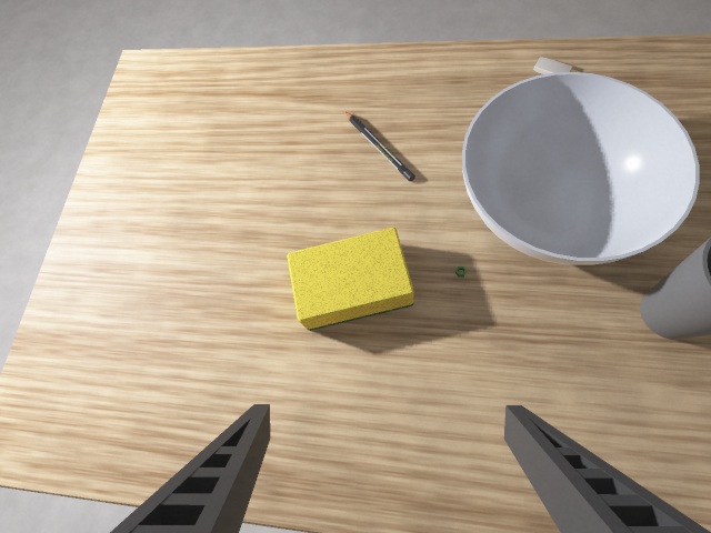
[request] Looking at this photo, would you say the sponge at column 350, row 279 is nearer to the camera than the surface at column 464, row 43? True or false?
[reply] true
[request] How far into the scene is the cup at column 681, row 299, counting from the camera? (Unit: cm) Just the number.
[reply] 33.4
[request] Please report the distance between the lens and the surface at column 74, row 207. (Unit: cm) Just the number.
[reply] 53.1
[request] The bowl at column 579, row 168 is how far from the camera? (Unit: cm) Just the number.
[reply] 45.9
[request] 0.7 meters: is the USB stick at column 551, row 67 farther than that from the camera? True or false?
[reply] false
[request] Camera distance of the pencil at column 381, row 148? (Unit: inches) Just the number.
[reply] 19.5
